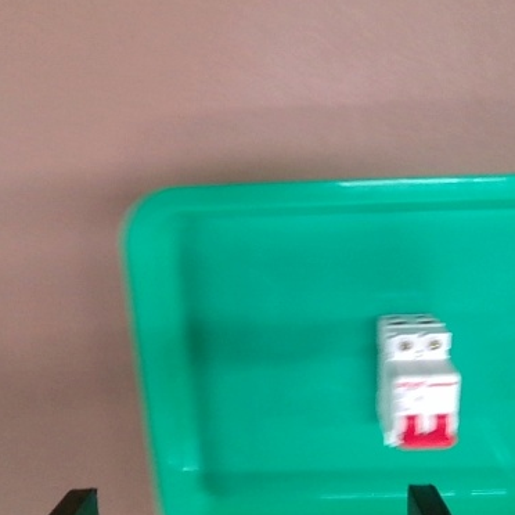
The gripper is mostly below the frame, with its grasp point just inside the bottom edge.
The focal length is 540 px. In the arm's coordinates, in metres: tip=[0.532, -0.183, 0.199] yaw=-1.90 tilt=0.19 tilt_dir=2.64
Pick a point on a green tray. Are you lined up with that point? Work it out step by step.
Green tray: at (262, 284)
Going straight down, the gripper lands at: (279, 298)
Error right in the image ≈ -0.011 m
Error up in the image ≈ 0.009 m
Image right, in the arm's axes = (cos(yaw), sin(yaw)) = (cos(-1.90), sin(-1.90)) = (-0.323, -0.946)
Image up, in the arm's axes = (-sin(yaw), cos(yaw)) = (0.946, -0.323)
Move = error right × image right + error up × image up = -0.011 × (-0.323, -0.946) + 0.009 × (0.946, -0.323) = (0.012, 0.007) m
Goal = tip + move = (0.532, -0.183) + (0.012, 0.007) = (0.544, -0.176) m
Distance to move = √(0.012² + 0.007²) = 0.014 m
Lined up (within 0.02 m)? 0.014 < 0.02, so yes
